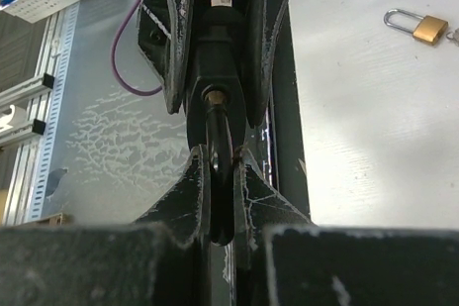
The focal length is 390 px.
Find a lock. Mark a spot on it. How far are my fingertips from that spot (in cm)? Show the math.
Where the fingertips would meet: at (225, 153), depth ~ 14.9 cm
Lock: at (431, 27), depth ~ 43.4 cm
Forward = object depth - fingertip depth = 43.4 - 14.9 = 28.5 cm
Right of the fingertips ~ 23.0 cm
Down from the fingertips ~ -11.1 cm
Total distance = sqrt(forward**2 + right**2 + down**2) = sqrt(28.5**2 + 23.0**2 + (-11.1)**2) = 38.3 cm
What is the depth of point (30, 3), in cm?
90.2
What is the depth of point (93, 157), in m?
0.679
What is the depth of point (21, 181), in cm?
77.1
